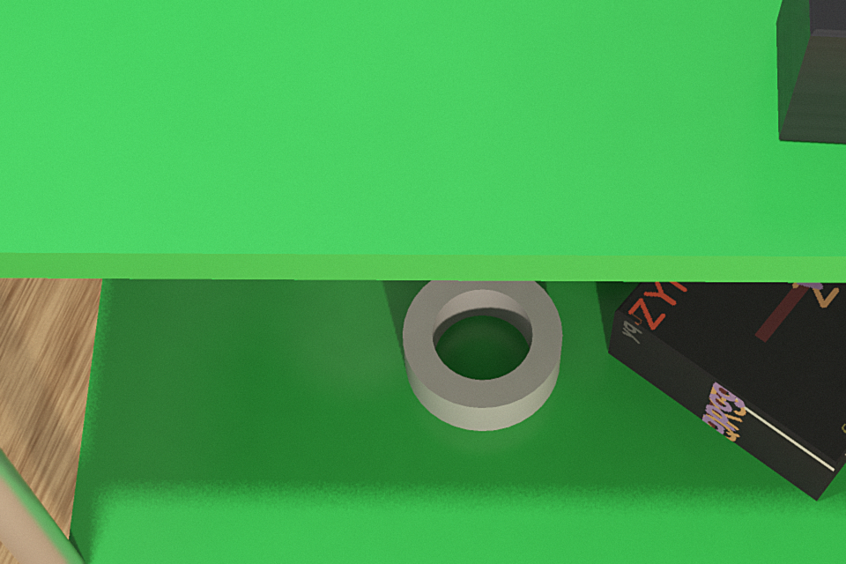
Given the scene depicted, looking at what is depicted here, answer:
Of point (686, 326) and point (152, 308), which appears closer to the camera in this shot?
point (686, 326)

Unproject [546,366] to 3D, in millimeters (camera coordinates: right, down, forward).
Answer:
(39, 27, 502)

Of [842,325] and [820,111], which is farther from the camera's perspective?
[842,325]

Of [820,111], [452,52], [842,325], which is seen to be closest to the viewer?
[820,111]

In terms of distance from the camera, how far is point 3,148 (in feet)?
1.04

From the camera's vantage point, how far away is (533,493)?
0.50 meters

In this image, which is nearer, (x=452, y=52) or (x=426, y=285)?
(x=452, y=52)

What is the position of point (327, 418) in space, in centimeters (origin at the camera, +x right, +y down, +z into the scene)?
(-3.1, 4.4, 51.7)

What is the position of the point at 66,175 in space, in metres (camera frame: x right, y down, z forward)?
(-0.070, -0.021, 0.314)

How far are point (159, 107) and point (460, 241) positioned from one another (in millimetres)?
68

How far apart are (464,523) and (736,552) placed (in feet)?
0.28

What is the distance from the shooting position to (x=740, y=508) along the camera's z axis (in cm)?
49.9

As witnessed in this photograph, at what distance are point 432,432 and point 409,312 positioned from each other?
3.9cm

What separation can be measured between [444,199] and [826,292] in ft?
0.74

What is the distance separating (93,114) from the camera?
32.0 cm

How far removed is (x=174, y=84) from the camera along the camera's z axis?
0.32m

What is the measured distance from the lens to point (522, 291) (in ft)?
1.69

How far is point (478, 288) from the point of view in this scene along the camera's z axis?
51.6 centimetres

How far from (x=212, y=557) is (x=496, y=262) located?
0.23 metres

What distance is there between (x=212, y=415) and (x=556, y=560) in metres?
0.12

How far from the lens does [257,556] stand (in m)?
0.50

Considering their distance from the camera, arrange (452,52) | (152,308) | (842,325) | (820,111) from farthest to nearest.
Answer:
(152,308)
(842,325)
(452,52)
(820,111)

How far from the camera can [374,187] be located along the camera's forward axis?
310mm
